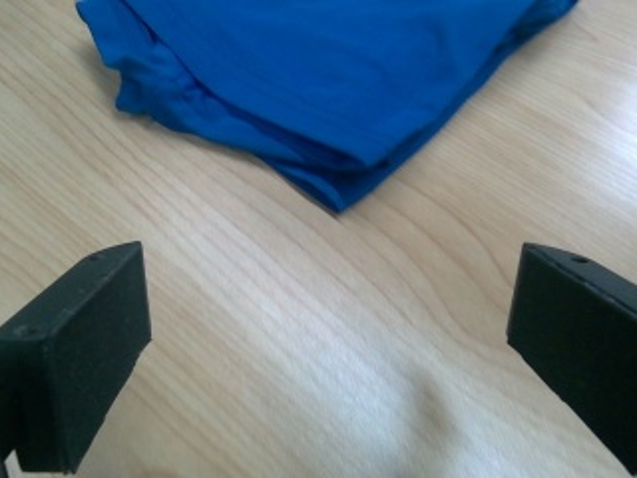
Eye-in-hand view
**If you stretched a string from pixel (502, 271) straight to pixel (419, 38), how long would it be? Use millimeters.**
Straight line: 112 mm.

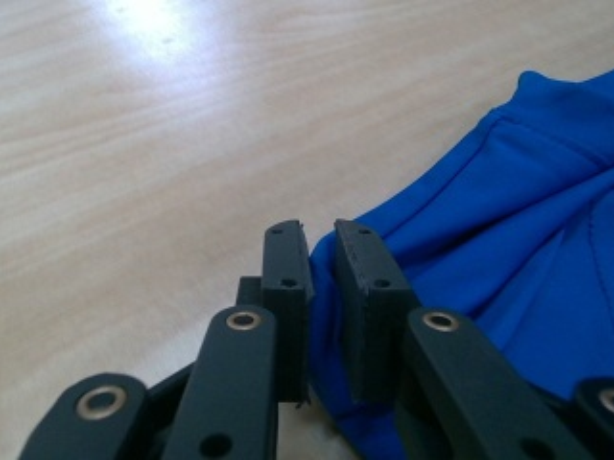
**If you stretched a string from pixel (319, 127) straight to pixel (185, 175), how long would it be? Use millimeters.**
Straight line: 50 mm.

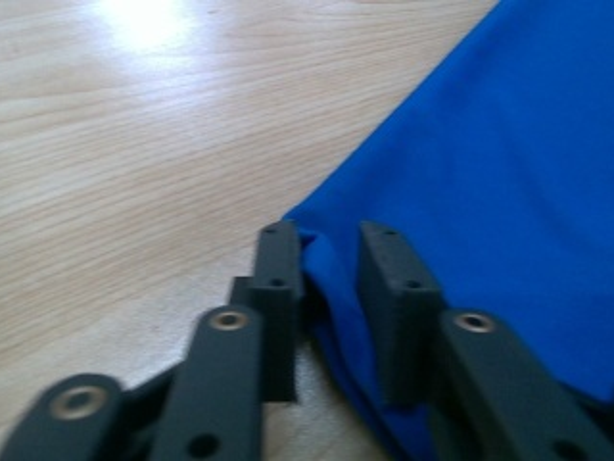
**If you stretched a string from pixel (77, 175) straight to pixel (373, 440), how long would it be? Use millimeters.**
Straight line: 113 mm.

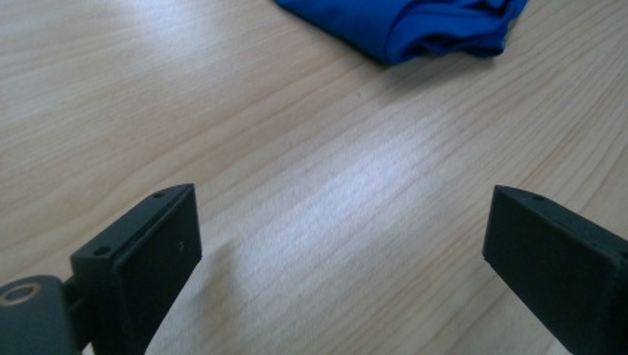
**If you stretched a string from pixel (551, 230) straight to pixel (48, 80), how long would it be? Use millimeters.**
Straight line: 205 mm.

